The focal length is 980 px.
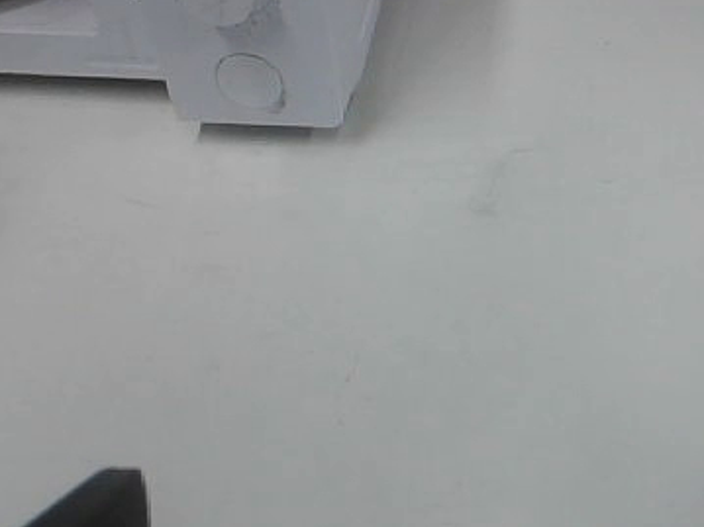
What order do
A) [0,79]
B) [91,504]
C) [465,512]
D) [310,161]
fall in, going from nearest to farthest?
[91,504], [465,512], [310,161], [0,79]

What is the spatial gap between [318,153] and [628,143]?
171 mm

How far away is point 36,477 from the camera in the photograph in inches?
16.61

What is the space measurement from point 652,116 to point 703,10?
11.5cm

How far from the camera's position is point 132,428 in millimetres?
433

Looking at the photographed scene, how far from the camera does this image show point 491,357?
438 millimetres

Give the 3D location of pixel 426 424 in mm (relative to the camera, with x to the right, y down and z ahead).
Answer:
(32, 69, 417)

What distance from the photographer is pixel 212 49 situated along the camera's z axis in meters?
0.510

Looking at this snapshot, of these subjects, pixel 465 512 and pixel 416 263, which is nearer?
pixel 465 512

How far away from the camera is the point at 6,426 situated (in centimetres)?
44.2

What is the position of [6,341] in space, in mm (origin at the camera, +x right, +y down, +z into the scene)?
(-160, 37, 475)

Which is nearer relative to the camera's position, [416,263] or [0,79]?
[416,263]

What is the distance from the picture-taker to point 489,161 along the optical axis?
1.739ft

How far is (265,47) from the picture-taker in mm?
503

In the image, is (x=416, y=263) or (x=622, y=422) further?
(x=416, y=263)

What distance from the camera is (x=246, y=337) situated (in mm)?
462

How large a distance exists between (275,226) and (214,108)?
0.254 ft

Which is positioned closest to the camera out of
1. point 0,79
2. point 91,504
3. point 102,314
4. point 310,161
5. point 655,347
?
point 91,504

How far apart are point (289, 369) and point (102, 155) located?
19.4 cm

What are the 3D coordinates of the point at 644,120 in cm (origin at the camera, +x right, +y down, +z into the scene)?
(16.4, -8.1, 54.1)

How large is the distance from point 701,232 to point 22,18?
39.1 cm

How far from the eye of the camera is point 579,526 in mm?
376

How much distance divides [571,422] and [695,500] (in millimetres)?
59
